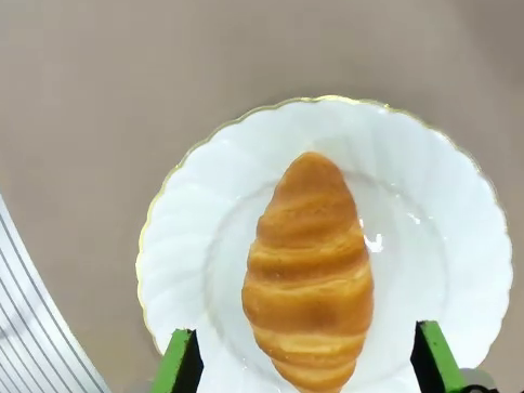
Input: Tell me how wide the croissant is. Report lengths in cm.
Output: 6.4 centimetres
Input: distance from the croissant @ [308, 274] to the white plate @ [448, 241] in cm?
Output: 8.8 centimetres
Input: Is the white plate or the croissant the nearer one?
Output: the croissant
